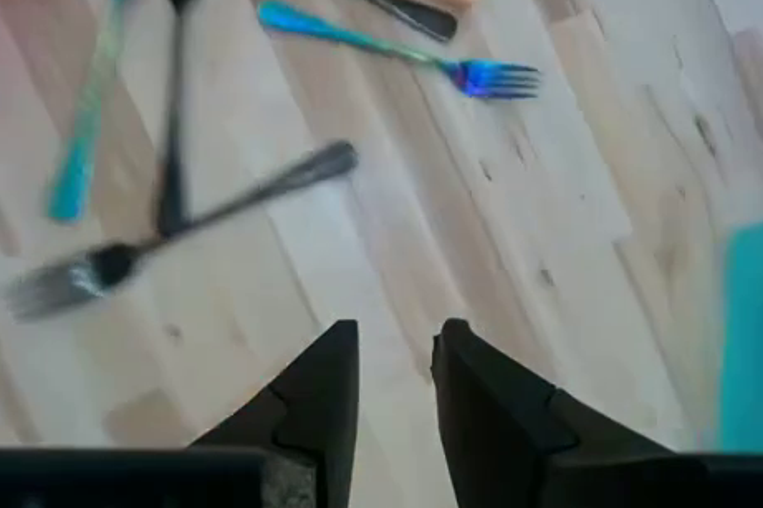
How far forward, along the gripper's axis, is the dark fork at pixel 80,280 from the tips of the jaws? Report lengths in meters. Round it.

0.18 m.

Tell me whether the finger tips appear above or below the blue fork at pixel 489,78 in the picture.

Below.

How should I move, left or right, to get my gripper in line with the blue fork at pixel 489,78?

Right.

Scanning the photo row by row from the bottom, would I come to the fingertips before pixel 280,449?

No.

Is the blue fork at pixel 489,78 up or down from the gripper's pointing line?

Up.

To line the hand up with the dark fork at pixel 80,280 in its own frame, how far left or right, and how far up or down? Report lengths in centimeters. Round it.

Left by 16 cm and down by 6 cm.

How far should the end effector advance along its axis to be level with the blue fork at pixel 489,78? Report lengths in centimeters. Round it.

26 cm.

